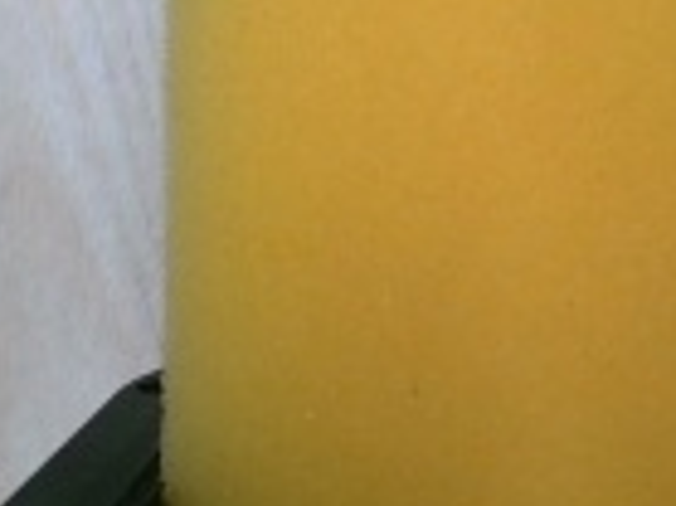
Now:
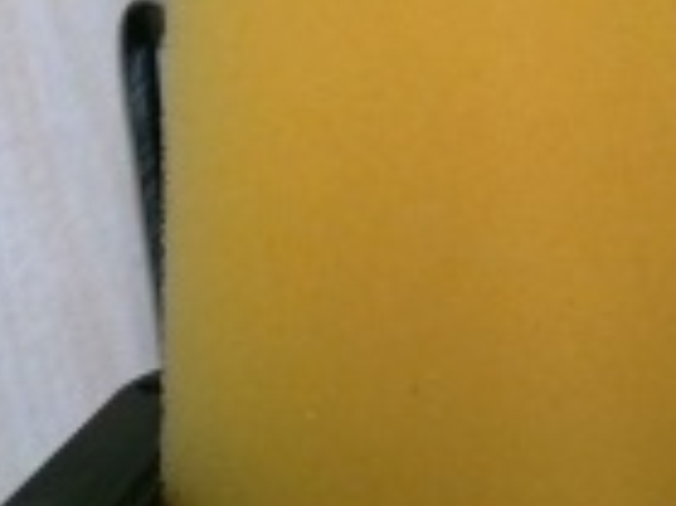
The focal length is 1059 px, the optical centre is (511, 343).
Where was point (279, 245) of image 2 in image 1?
moved
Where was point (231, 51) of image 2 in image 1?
moved
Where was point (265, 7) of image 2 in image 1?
moved
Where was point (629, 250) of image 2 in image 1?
moved
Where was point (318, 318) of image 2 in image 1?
moved
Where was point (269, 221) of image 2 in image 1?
moved
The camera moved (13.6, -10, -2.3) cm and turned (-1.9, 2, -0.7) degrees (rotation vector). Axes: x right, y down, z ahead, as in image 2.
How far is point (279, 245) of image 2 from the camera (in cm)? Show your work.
Same point in image 1: it moved, so can't triangulate
Estimated depth ≈ 7.1 cm
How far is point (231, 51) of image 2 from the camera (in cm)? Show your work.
Same point in image 1: it moved, so can't triangulate
Estimated depth ≈ 7.0 cm
